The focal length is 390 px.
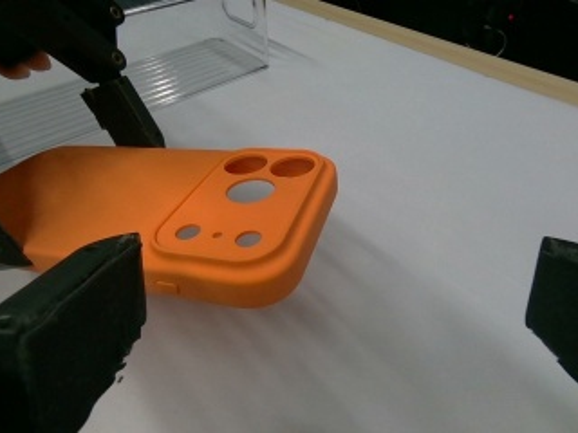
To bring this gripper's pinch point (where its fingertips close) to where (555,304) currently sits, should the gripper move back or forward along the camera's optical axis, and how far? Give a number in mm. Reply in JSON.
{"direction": "back", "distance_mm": 37}

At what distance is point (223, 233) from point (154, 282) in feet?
0.079

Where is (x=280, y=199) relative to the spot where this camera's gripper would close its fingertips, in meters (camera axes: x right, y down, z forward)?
(-0.014, -0.012, 0.019)

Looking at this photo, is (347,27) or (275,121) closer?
(275,121)

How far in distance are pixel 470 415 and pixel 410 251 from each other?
0.267 feet

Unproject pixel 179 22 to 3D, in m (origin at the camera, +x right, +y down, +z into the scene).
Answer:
(-0.106, -0.189, 0.382)

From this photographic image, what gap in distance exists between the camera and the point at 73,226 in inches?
5.28

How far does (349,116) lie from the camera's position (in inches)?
11.77

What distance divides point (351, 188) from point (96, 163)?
140 millimetres

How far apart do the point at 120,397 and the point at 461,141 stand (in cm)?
25.3

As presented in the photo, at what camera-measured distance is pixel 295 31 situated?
16.99 inches

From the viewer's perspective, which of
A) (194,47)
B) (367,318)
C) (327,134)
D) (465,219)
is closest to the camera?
(367,318)

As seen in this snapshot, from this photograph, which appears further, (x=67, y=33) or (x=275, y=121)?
(x=275, y=121)

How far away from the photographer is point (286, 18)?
462 millimetres

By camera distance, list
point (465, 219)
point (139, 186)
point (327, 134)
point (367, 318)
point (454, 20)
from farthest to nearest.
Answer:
point (454, 20), point (327, 134), point (465, 219), point (367, 318), point (139, 186)

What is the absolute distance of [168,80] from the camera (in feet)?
1.161

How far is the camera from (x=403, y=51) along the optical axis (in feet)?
1.252

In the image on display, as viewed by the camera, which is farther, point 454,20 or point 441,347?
point 454,20

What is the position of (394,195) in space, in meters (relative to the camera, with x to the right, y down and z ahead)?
(0.063, -0.012, 0.234)

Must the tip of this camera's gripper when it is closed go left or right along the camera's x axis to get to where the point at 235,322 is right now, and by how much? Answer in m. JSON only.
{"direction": "left", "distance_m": 0.035}

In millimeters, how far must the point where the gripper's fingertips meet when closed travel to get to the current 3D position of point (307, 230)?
10

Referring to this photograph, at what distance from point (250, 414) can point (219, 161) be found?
0.099 meters

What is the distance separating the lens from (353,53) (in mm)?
384

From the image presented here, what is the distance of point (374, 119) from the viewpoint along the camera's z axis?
0.295 m

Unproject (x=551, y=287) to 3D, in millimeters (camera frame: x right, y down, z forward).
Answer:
(51, 14, 75)

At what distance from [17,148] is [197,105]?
132 mm

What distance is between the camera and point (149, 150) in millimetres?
173
